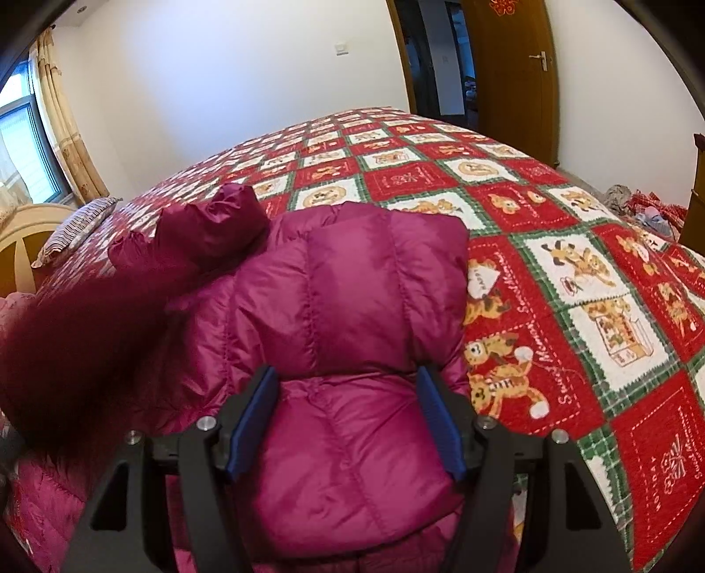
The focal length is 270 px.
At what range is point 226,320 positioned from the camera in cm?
14.5

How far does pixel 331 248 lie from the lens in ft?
0.468

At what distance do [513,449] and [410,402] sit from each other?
2.27 inches

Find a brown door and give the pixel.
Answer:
(511, 66)

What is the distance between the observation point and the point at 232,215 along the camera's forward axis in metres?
0.181

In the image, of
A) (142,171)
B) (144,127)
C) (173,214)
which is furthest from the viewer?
(142,171)

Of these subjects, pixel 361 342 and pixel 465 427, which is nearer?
pixel 465 427

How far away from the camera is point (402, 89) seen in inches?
63.09

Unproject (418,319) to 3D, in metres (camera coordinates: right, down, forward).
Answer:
(0.034, 0.009, 0.120)

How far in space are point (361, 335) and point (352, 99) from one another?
7.070 feet

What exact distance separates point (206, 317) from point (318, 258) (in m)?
0.078

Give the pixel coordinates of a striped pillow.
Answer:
(74, 228)

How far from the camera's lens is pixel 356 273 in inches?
5.18

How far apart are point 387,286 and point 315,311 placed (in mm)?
37

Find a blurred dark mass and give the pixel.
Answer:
(74,352)

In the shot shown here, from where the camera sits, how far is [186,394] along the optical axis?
0.417 ft

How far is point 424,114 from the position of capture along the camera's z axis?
3.033 meters

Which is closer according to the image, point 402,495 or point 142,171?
point 402,495

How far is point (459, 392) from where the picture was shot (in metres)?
0.110

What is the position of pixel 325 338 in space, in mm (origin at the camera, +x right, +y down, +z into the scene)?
(-9, 18, 125)
